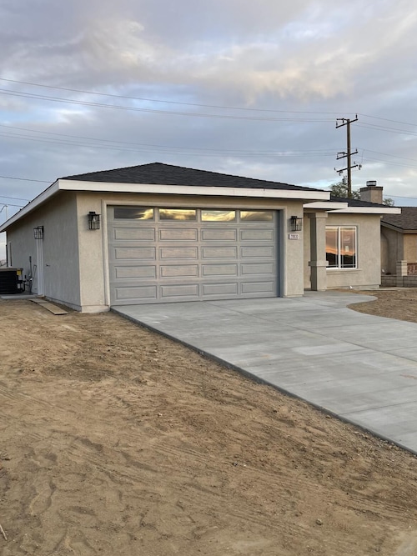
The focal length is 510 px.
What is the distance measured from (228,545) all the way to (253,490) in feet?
2.31

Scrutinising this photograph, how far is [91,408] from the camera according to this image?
17.1 ft

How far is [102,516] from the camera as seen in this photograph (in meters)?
3.23

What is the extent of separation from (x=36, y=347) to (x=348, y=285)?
42.4 feet

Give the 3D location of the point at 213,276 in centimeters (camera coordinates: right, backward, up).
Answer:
(11, -1296, 4)

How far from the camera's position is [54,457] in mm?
4069

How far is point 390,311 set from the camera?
1162cm

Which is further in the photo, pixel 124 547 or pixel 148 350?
pixel 148 350

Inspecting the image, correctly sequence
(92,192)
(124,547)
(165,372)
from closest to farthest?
(124,547) < (165,372) < (92,192)

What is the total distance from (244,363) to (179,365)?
34.5 inches

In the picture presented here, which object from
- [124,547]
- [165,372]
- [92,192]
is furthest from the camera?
[92,192]

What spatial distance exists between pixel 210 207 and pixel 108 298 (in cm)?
340

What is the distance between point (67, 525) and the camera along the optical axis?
3120 millimetres

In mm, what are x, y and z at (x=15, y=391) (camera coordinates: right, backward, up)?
(-2175, -5762, -1277)

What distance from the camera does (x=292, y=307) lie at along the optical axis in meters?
11.8

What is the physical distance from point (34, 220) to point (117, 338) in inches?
389

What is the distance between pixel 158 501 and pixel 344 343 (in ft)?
16.7

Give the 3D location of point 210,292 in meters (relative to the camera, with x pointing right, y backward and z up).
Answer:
(0.05, -12.96, -0.36)

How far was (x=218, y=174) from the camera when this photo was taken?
15083 millimetres

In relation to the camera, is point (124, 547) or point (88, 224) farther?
point (88, 224)

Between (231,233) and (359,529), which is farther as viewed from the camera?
(231,233)

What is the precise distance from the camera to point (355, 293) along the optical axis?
1622cm

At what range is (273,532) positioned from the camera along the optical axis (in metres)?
3.08
